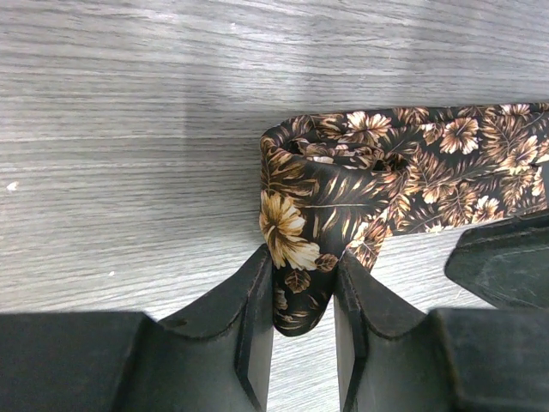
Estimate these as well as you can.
which one closer to camera, the spot at pixel (32,264) or the spot at pixel (520,209)?
the spot at pixel (32,264)

Camera-to-spot at pixel (107,67) range? A rough figure will do. Say it as you would aloud.
five inches

Is the spot at pixel (119,384) further back in the scene than the spot at pixel (332,118)?
no

Can you tell how far the spot at pixel (186,108) is from the camera? A rough figure will do. Say it as you would aloud.
five inches

